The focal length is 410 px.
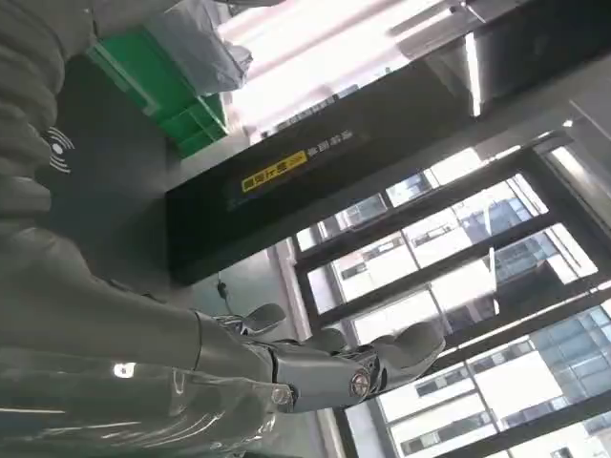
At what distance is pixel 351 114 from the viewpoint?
518mm

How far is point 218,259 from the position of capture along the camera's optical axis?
51.9 cm

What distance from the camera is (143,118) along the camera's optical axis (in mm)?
650

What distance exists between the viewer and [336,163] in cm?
49.2

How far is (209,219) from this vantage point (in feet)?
1.779

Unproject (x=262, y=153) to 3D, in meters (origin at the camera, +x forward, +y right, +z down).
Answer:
(0.559, -0.057, -0.102)

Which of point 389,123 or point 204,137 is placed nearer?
point 389,123

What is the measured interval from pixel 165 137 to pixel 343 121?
32.9cm

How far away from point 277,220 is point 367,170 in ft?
0.397

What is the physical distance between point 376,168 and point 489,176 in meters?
3.474

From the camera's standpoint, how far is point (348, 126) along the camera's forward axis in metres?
0.511

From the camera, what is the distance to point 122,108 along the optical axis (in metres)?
0.605

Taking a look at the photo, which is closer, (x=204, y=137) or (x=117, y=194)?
(x=117, y=194)

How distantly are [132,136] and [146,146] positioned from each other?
0.029 meters

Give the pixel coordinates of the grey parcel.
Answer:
(200, 43)

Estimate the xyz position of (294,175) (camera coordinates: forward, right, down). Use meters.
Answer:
(0.514, -0.013, -0.067)

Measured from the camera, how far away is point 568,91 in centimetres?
42.8
